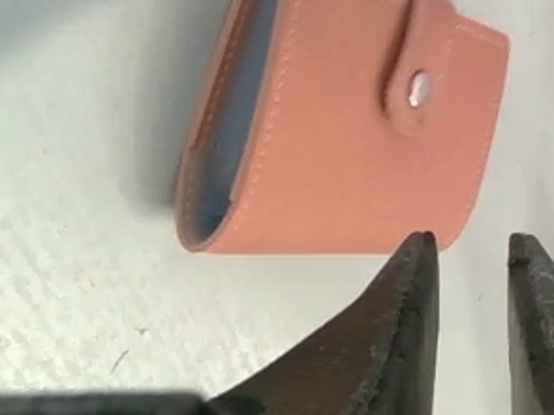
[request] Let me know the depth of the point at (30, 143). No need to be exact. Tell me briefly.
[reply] Looks like 0.17 m.
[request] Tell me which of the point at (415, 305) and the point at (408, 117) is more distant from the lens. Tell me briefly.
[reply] The point at (408, 117).
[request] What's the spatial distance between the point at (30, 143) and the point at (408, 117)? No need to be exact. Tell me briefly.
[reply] 0.09 m
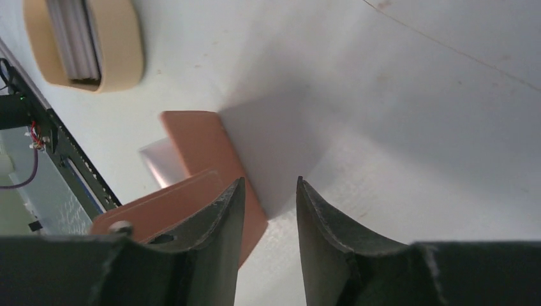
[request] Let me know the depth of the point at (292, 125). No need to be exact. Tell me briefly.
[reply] Looks like 0.20 m.
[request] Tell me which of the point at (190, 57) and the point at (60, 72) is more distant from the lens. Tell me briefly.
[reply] The point at (60, 72).
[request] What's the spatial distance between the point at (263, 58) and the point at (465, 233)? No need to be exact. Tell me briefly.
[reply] 0.16 m
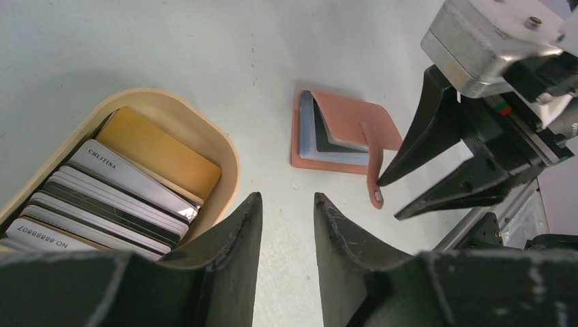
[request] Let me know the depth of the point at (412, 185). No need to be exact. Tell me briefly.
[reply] Looks like 0.39 m.
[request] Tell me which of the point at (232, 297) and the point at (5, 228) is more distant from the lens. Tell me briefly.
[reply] The point at (5, 228).
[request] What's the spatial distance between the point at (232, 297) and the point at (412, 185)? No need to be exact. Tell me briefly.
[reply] 0.36 m
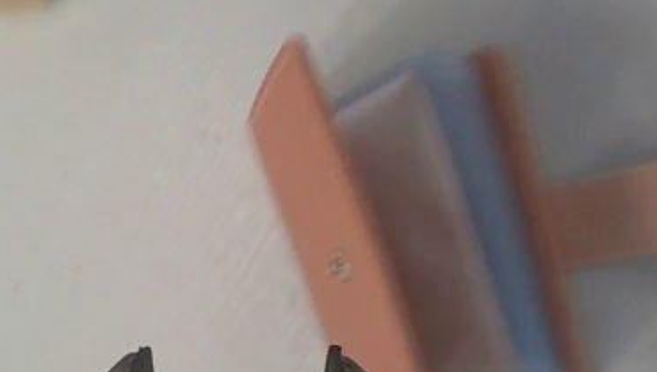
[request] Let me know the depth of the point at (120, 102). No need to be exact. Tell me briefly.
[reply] Looks like 0.30 m.
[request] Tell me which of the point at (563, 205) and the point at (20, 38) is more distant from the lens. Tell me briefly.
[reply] The point at (20, 38).
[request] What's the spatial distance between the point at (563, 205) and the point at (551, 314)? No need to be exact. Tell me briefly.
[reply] 0.03 m
